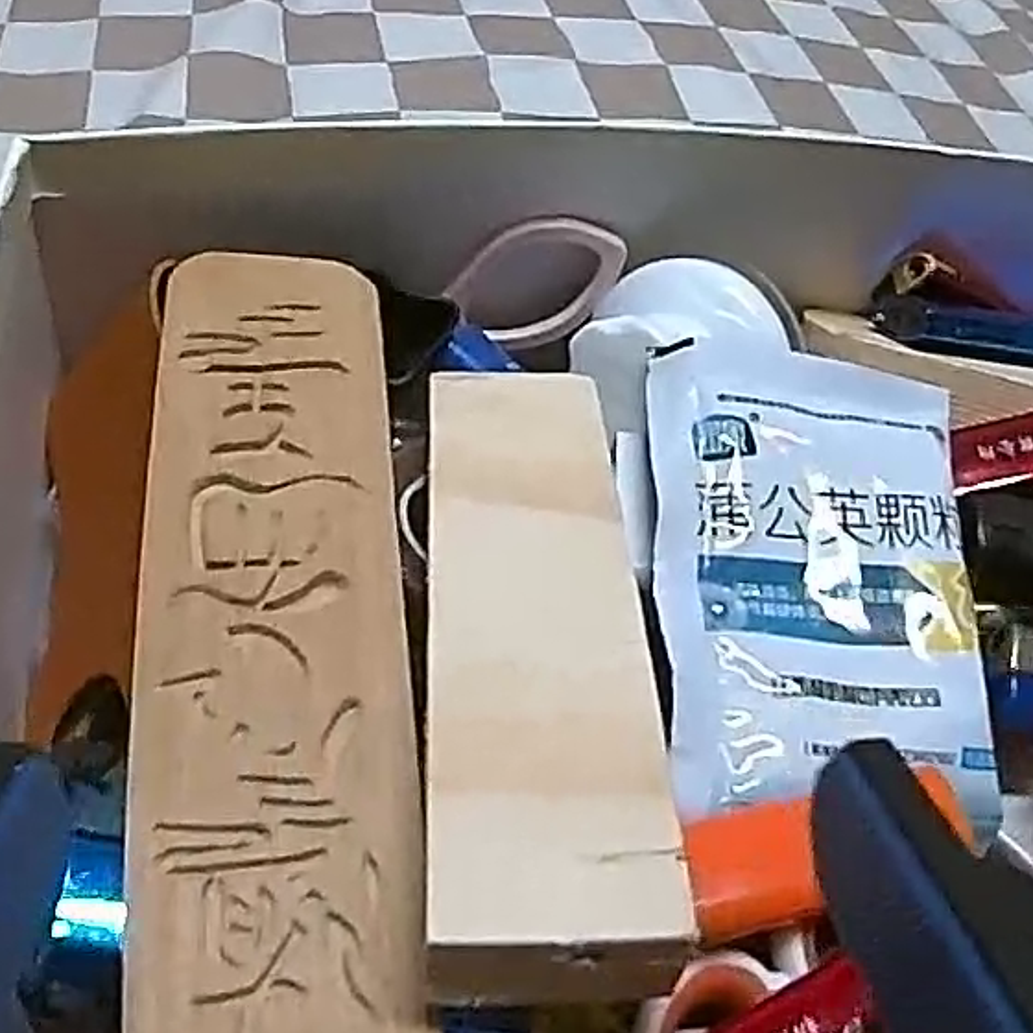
Q1. If we moved the carved wooden plaque instead of the camera, which way sideways would it need to go to be horizontally centred in the photo? Format: JSON
A1. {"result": "right"}

Q2. Given a maximum jaw aperture of 0.02m, is the plain wooden block at (552, 670) too wide to be grasped between the jaws? Format: JSON
A2. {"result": true}

Q3. In the wrist camera image, does the carved wooden plaque need to be moved right or left to be at the white box at (589, 163)? Format: JSON
A3. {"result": "right"}

Q4. Toward the plain wooden block at (552, 670): does the white box at (589, 163) go closer to the camera or farther from the camera? Format: JSON
A4. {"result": "closer"}

Q5. To move the carved wooden plaque at (275, 725) onto the spot where the plain wooden block at (552, 670) is, which way and how far in camera left/right, up/down and forward/back? [m] Use signs: + is right and up and forward. Format: JSON
A5. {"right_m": 0.039, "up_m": 0.009, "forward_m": -0.004}

Q6. The white box at (589, 163) stays where it is. Does the plain wooden block at (552, 670) need to move up or down in the image to get there? Format: JSON
A6. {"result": "up"}

